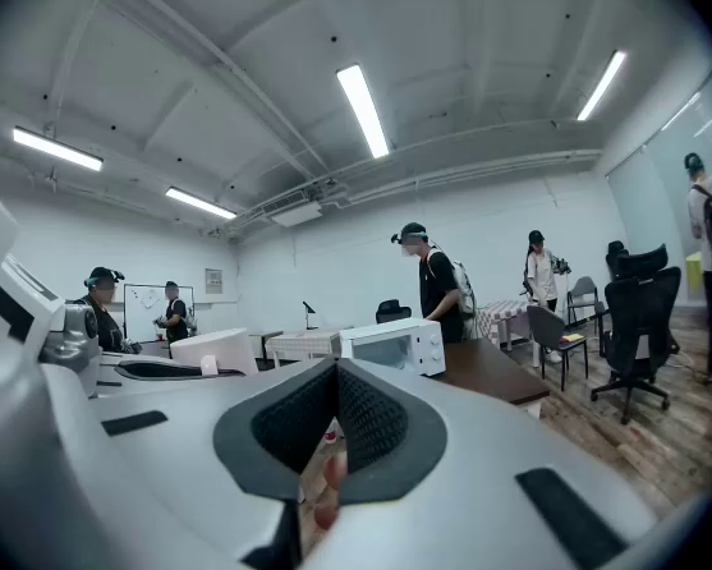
Let me know whether the point at (511, 275) is farther from the camera than 5 metres. Format: JSON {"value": false}
What's the depth of the microwave in this frame? Measure in metres. Format: JSON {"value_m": 1.09}
At what distance from the camera does the point at (488, 221) appear? Measure in metres. Format: JSON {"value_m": 2.70}
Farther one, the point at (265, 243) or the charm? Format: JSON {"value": null}
